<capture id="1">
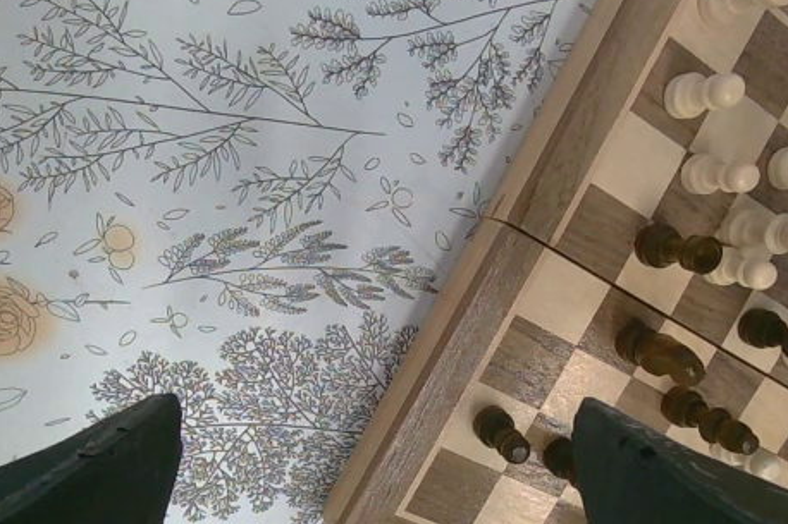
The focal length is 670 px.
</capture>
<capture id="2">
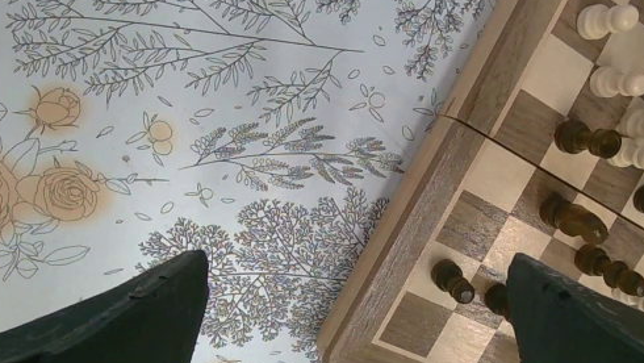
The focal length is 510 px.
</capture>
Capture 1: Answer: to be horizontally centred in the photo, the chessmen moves left.
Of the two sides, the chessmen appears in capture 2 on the right.
